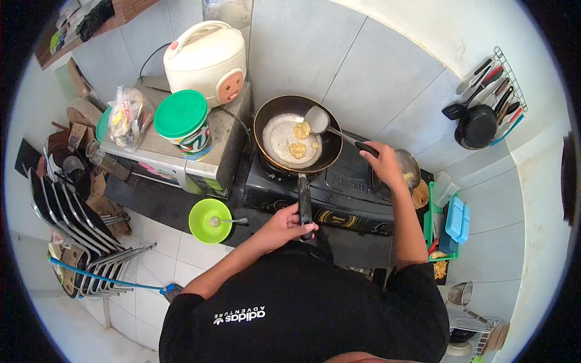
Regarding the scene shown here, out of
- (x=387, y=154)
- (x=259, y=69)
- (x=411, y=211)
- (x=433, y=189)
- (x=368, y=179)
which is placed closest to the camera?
(x=411, y=211)

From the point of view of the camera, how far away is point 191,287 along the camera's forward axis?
32.9cm

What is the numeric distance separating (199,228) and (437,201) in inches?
43.65

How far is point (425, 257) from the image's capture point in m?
0.350

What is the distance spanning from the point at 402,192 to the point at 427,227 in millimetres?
624

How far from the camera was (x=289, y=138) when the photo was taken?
2.073ft

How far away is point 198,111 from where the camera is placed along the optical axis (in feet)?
0.952

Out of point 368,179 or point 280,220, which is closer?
point 280,220

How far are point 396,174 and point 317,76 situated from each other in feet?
1.361

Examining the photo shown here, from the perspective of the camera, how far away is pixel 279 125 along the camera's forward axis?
63.8 cm

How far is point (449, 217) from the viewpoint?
0.675 m

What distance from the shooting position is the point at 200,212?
1.893 ft

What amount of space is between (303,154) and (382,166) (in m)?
0.275

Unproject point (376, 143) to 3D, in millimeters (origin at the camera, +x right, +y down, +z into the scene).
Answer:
(221, -94, 450)

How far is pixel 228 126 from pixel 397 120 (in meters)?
0.653

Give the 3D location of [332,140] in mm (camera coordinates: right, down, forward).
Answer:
(144, -140, 650)

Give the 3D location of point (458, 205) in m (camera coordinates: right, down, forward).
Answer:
(0.895, 0.142, 0.695)

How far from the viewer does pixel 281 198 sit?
0.622m

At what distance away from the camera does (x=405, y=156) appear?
665 millimetres

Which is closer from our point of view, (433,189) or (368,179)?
(368,179)

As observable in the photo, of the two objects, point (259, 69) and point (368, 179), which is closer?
point (259, 69)

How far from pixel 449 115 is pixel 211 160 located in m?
0.871

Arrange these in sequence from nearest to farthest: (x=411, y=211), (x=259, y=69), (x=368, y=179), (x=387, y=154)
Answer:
1. (x=411, y=211)
2. (x=387, y=154)
3. (x=259, y=69)
4. (x=368, y=179)
